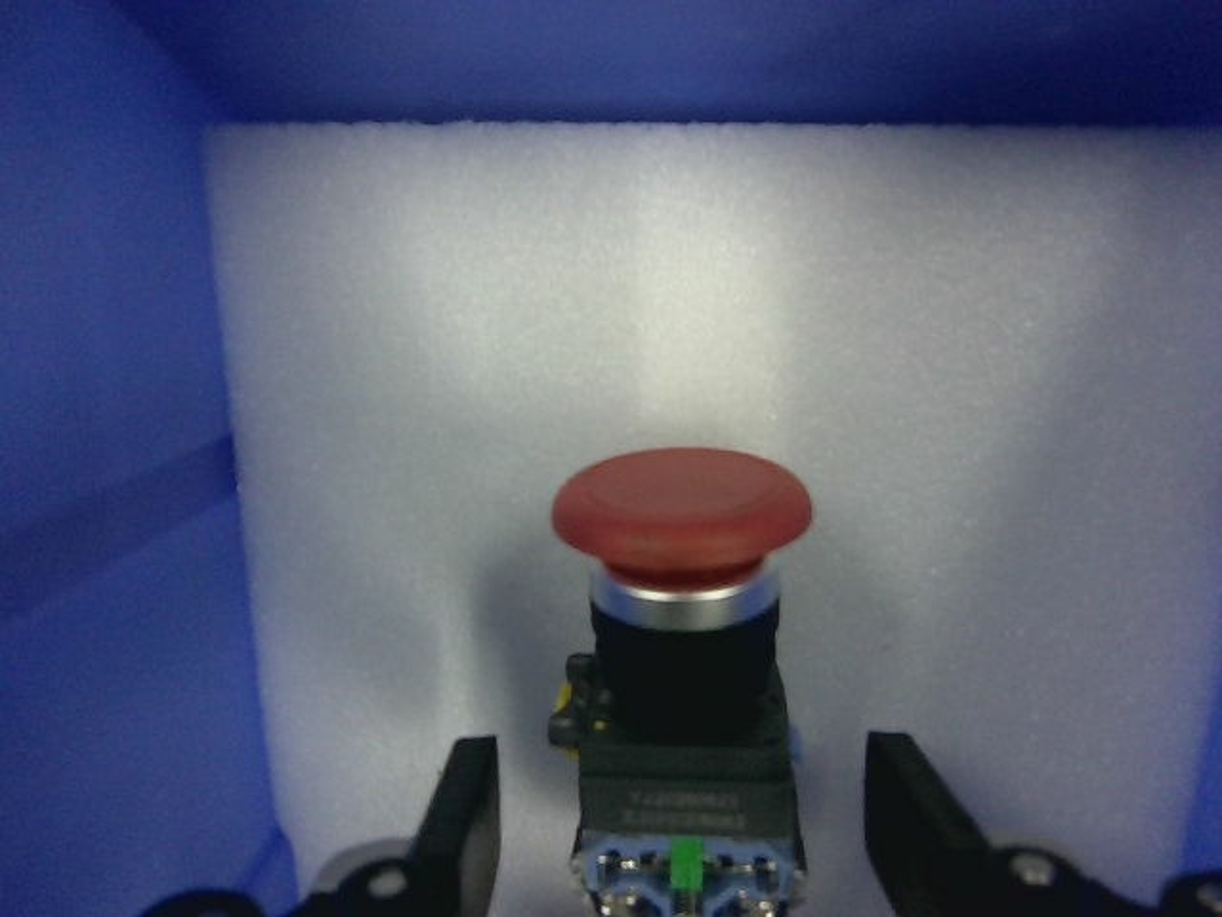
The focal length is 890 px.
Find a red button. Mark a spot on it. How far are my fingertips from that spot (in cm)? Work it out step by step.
Where the fingertips would meet: pixel (680, 778), depth ~ 16.0 cm
Red button: pixel (673, 520), depth ~ 12.9 cm
Forward = object depth - fingertip depth = 12.9 - 16.0 = -3.1 cm
Right of the fingertips ~ -0.3 cm
Down from the fingertips ~ -4.9 cm
Total distance = sqrt(forward**2 + right**2 + down**2) = sqrt((-3.1)**2 + (-0.3)**2 + (-4.9)**2) = 5.8 cm
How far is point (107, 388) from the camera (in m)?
0.13
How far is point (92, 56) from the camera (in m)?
0.12
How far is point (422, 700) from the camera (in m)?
0.17
